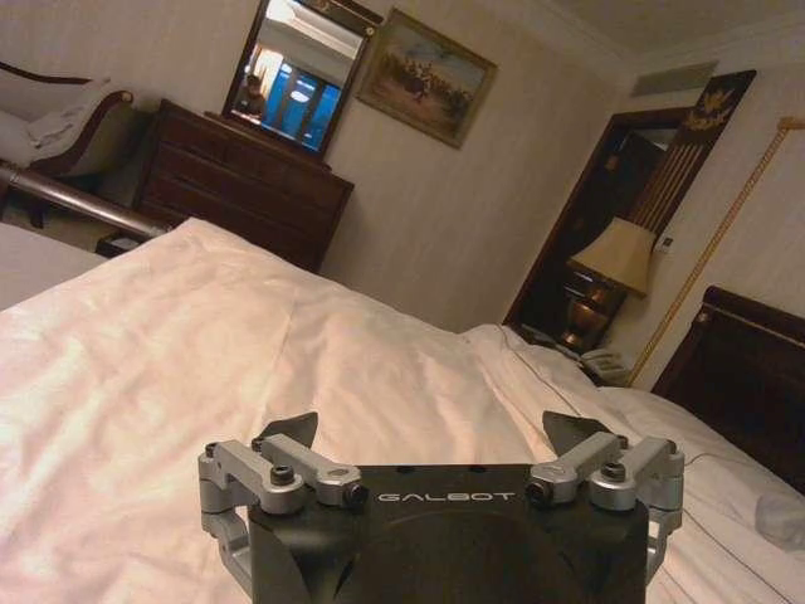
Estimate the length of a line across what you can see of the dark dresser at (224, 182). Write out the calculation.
Physical span ≈ 110.3 cm
Edges: (147, 155), (337, 223)
Span in the image = √((337 − 147)² + (223 − 155)²) = 202 px
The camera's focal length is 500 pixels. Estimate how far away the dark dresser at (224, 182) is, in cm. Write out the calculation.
Depth = focal length × physical span / span in the image = 500 × 110.3 / 202 = 273.0 cm
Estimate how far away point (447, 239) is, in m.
3.647
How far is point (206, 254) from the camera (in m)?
1.351
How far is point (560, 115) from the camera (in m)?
3.481
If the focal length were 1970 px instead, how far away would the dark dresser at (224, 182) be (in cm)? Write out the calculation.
Depth = focal length × physical span / span in the image = 1970 × 110.3 / 202 = 1075.7 cm
